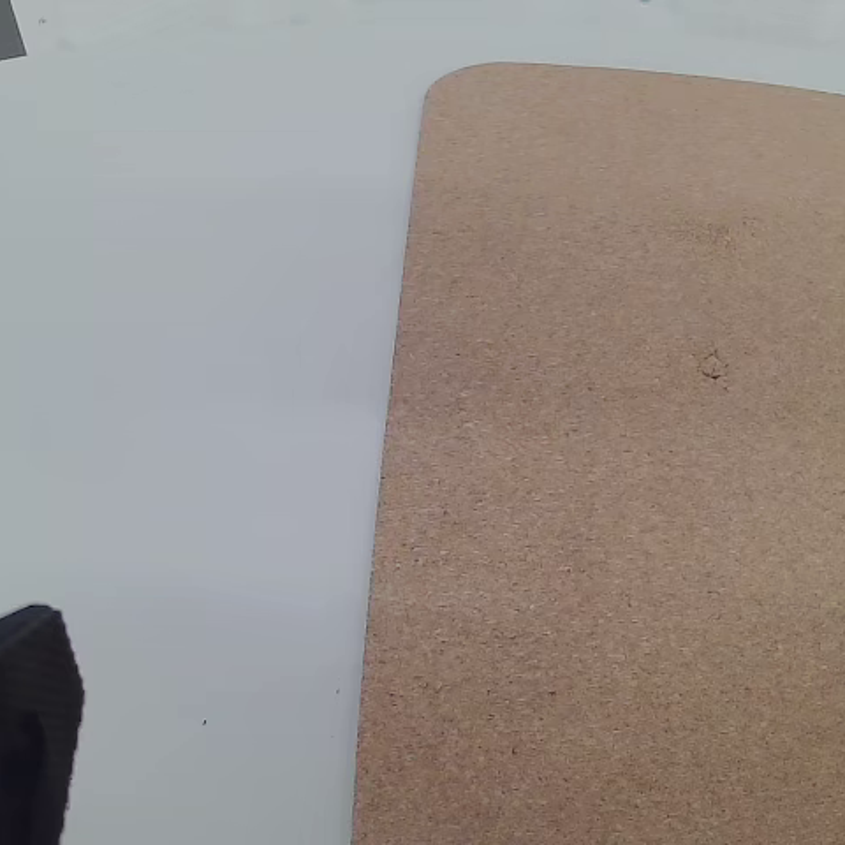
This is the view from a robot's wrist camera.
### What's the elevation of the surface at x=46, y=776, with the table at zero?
approx. 20.3 cm

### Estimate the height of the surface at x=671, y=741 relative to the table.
approx. 0.0 cm

